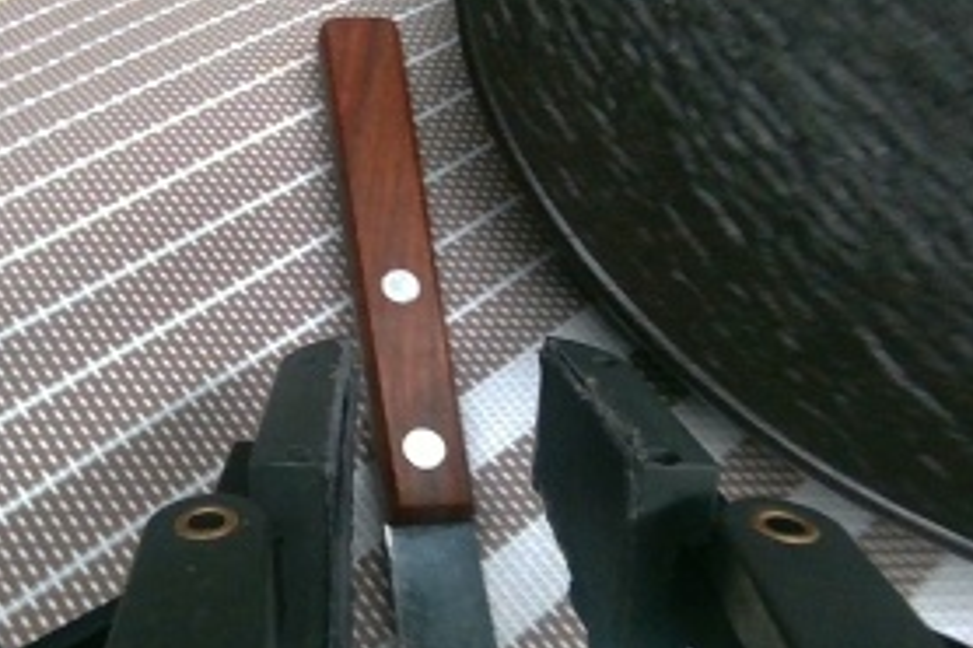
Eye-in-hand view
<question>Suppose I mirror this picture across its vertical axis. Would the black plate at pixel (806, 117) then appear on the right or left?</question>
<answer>Left.</answer>
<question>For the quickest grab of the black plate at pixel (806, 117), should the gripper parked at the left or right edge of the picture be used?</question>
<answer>Right.</answer>
